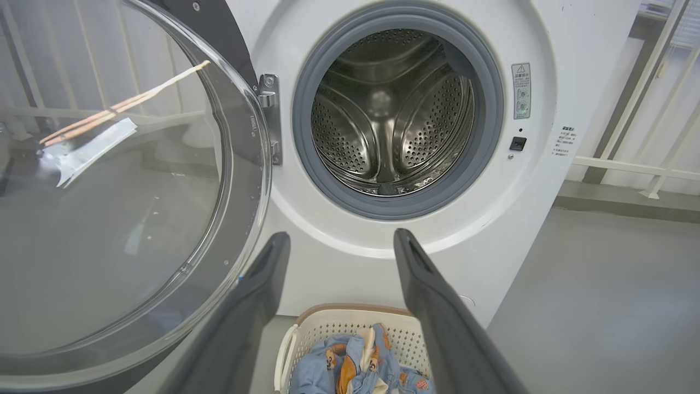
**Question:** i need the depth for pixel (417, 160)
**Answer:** 75.5 cm.

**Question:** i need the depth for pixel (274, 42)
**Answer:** 35.8 cm.

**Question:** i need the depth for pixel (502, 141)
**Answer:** 41.7 cm.

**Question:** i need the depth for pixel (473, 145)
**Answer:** 43.4 cm.

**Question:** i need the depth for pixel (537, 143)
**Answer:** 41.1 cm.

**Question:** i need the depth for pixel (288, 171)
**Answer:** 45.0 cm.

